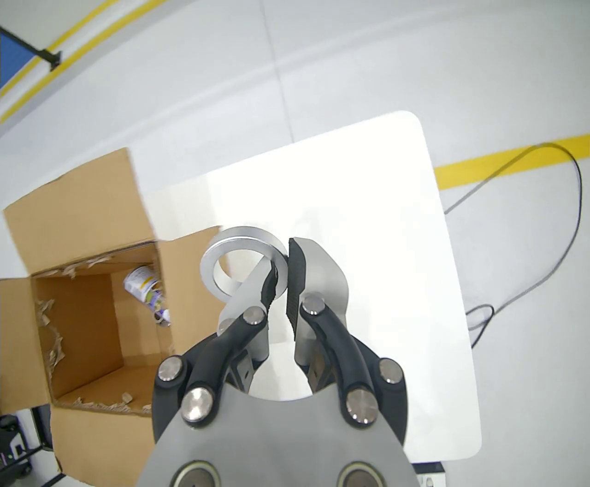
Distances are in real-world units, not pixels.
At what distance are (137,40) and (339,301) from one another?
2.107m

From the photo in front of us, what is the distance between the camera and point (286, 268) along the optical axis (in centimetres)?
11.9

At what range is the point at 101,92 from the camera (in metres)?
1.386

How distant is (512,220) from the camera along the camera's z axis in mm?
793

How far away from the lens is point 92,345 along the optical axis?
17.89 inches

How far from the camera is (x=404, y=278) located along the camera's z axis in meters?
0.364

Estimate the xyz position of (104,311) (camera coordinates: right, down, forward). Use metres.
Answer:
(-0.412, 0.140, 0.491)

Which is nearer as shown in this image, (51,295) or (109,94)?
(51,295)

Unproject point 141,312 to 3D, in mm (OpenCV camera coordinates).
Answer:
(-324, 141, 487)

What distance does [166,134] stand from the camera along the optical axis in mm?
1226

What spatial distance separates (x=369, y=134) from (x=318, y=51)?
3.289ft

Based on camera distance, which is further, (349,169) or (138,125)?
(138,125)

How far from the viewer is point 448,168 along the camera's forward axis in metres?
0.856

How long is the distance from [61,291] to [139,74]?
1556mm

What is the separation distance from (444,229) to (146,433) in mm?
511

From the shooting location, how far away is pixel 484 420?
0.782 m

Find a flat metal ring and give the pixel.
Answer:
[238, 234]

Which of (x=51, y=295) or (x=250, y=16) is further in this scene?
(x=250, y=16)
